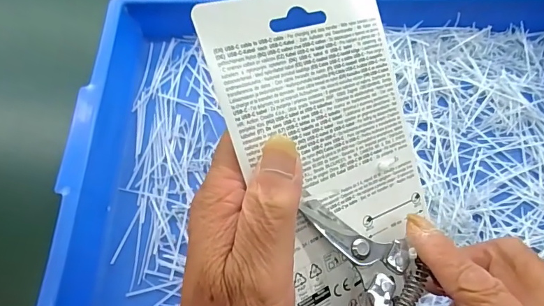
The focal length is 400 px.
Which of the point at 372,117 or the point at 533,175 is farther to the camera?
the point at 533,175

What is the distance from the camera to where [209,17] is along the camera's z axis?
179mm

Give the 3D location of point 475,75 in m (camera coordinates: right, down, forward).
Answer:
(0.183, -0.069, 0.347)

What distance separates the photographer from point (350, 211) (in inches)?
8.20

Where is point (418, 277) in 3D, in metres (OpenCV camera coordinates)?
(0.076, 0.064, 0.199)

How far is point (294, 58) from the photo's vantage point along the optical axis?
195mm

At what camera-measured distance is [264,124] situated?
0.19m

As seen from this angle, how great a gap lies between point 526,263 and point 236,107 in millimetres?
153

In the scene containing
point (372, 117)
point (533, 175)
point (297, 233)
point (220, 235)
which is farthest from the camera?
point (533, 175)

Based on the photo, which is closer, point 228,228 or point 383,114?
point 228,228

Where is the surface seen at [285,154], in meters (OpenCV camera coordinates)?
(0.007, 0.001, 0.176)

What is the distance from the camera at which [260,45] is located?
7.40 inches

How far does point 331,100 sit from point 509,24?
10.60 inches

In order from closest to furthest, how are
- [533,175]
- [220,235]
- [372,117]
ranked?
[220,235]
[372,117]
[533,175]

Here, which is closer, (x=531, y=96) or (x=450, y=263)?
(x=450, y=263)

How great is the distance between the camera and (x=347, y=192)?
208 millimetres

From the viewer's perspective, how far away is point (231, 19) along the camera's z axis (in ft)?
0.60

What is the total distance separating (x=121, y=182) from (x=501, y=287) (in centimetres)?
29.4

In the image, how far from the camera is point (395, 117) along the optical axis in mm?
219

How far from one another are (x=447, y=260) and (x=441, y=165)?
15.3 centimetres

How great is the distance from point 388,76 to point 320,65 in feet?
0.14

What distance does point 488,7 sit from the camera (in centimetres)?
35.2

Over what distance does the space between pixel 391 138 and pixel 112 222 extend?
23.7 centimetres
